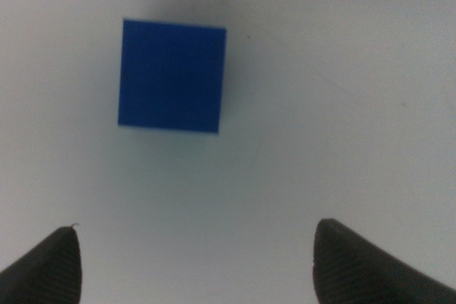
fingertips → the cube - 9.0 centimeters
